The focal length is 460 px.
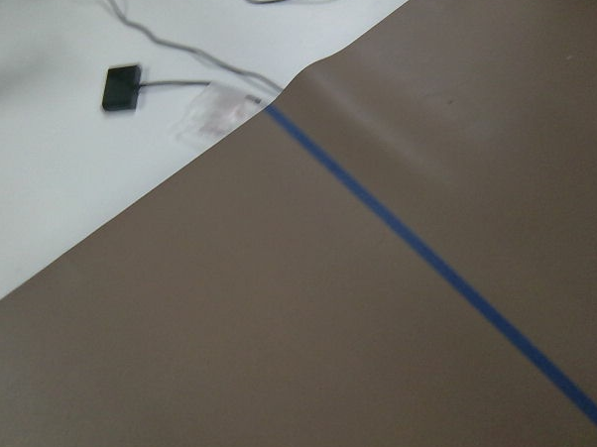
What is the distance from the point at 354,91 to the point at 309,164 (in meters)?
0.085

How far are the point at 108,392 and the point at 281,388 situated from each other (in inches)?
5.25

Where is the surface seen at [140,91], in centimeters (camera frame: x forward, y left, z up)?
(59.5, 20.4, 17.0)

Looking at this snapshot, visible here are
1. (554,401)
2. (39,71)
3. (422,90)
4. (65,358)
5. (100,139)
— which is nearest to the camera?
(554,401)

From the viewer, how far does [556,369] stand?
30.9cm

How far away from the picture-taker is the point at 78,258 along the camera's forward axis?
1.316 ft

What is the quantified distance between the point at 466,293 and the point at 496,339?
0.121 feet

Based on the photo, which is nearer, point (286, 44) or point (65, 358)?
point (65, 358)

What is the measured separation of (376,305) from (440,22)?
0.938 feet

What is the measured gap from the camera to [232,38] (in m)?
0.607

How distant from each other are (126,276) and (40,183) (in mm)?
258

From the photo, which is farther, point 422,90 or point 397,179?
point 422,90

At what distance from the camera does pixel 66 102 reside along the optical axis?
1.994 ft

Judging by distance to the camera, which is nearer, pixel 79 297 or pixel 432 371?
pixel 432 371

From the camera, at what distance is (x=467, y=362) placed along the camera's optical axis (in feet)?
1.050

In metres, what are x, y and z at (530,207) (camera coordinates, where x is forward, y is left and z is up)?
(0.357, -0.180, 0.012)

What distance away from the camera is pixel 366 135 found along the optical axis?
0.407 metres

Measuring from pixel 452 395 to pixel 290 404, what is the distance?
0.112m

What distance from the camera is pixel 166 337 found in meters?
0.360

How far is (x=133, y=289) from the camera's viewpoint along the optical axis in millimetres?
381

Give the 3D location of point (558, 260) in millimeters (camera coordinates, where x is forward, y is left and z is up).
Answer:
(337, -191, -27)

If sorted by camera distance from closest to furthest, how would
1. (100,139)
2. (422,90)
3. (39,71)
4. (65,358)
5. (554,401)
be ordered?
(554,401)
(65,358)
(422,90)
(100,139)
(39,71)

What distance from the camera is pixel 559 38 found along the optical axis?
16.35 inches
